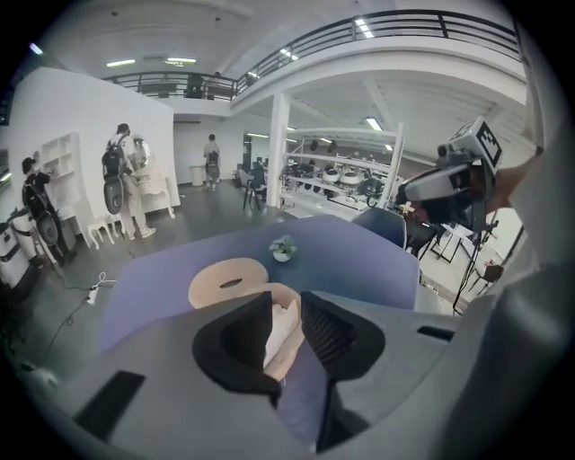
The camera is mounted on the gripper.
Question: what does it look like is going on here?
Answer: a gripper seems to be handling something pale in or near a tan object at a table, while people work in the background.

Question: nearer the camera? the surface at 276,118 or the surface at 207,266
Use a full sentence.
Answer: Between the surface at 276,118 and the surface at 207,266, the one more in the foreground is the surface at 207,266.

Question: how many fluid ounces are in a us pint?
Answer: there are 16 us fluid ounces in a us pint.

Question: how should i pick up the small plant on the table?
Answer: gently by the pot, keeping it level

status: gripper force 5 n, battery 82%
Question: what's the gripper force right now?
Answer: 5 n

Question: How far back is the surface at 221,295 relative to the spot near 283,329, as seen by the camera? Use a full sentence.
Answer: From the viewpoint, the surface at 221,295 is farther than the spot near 283,329 by approximately 0.10 meters.

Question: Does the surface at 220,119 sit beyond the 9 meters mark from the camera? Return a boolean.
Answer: False

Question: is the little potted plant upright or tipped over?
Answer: upright

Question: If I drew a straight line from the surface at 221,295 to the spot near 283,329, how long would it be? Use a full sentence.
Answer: The actual distance between the surface at 221,295 and the spot near 283,329 is close to 0.19 meters.

